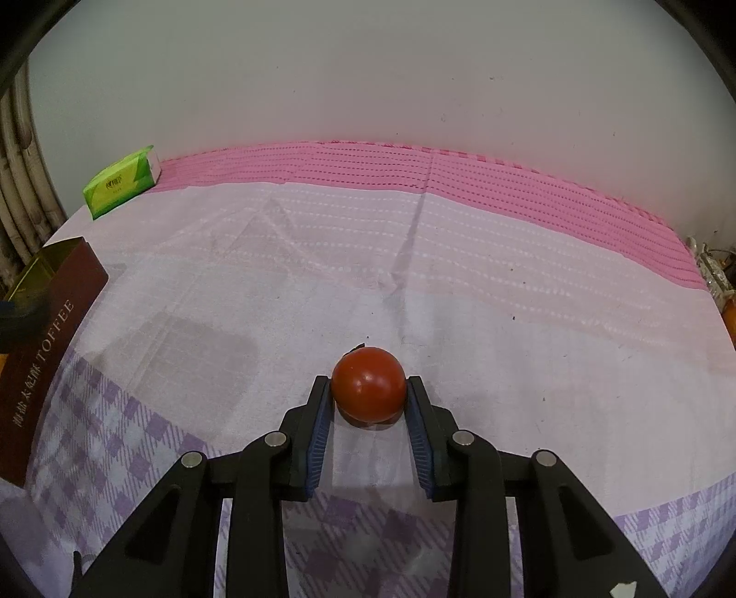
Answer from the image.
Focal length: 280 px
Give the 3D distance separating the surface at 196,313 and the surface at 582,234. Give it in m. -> The distance is about 0.351 m.
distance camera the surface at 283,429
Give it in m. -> Roughly 0.085 m.
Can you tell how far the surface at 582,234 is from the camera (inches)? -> 8.9 in.
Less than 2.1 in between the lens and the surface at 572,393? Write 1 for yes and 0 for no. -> 0
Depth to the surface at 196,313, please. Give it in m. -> It's about 0.158 m away.
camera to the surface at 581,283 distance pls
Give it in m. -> I'd say 0.177 m.
